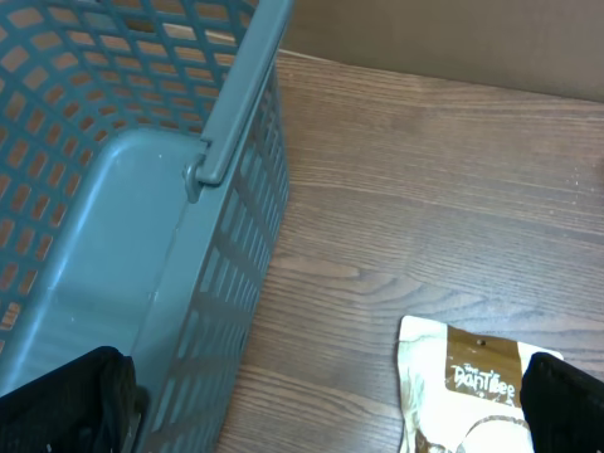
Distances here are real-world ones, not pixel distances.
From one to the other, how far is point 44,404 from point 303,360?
0.357m

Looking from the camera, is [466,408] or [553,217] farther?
[553,217]

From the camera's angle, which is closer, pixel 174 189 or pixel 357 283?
pixel 357 283

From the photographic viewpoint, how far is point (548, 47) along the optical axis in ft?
1.345

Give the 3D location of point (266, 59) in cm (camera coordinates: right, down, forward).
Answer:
(-1.7, -7.9, 19.4)

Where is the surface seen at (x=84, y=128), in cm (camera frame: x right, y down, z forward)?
(-22.8, -10.3, 44.0)

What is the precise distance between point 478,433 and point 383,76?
1.320 ft

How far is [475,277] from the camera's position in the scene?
1.350 feet

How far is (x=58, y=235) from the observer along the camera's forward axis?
43.9cm

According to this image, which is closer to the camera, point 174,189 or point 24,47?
point 24,47

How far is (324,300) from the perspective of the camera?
1.397 feet

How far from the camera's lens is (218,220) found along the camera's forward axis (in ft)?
0.566

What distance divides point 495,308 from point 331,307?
16.5cm

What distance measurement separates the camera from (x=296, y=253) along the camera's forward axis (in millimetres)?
445

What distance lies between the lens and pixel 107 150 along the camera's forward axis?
48.0 cm

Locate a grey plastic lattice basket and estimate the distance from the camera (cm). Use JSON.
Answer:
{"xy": [68, 189], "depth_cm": 44.1}

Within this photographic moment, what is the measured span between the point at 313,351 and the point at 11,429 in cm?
36.4

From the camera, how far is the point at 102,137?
1.537 ft
